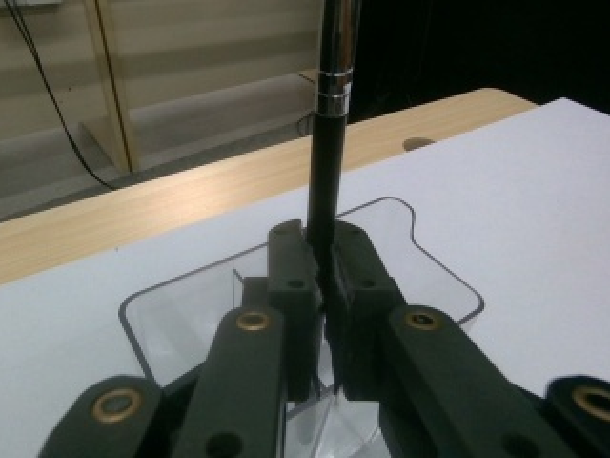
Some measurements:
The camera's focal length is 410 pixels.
How much distance lies between the surface at (46, 401) and the surface at (302, 35), point to point in cm? No need to be exact.
Answer: 168
I'd like to know which is nearer the camera: the surface at (46, 401) or the surface at (277, 132).
Answer: surface at (46, 401)
From the camera, how far is the surface at (515, 20) in cm? No need to be exact.
Answer: 111
